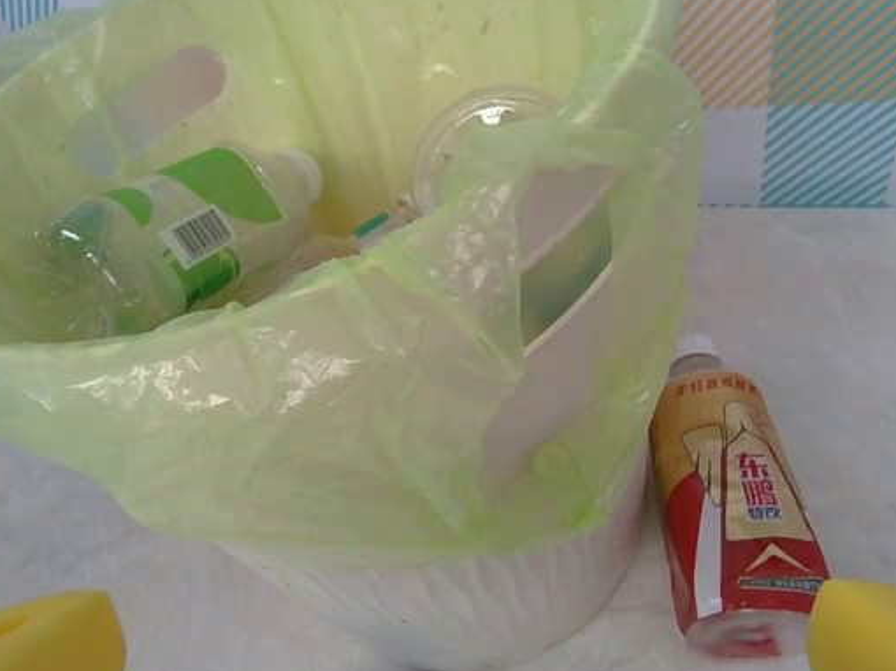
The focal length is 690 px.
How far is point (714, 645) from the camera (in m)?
0.33
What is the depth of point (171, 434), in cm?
14.1
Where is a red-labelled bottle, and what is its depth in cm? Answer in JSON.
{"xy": [749, 569], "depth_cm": 31.1}
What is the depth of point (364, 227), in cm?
33.4
